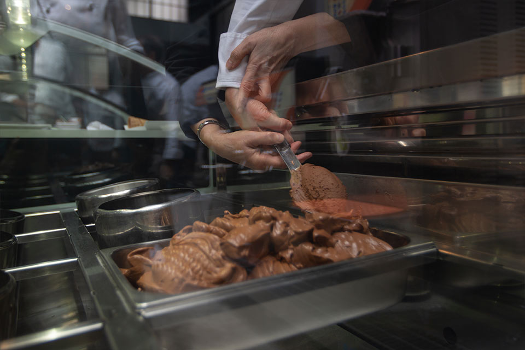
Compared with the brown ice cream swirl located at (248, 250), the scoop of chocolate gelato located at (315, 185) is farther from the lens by 14.4 cm.
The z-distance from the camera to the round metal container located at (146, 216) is 63.5 cm.
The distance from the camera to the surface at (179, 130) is 65.0 cm.
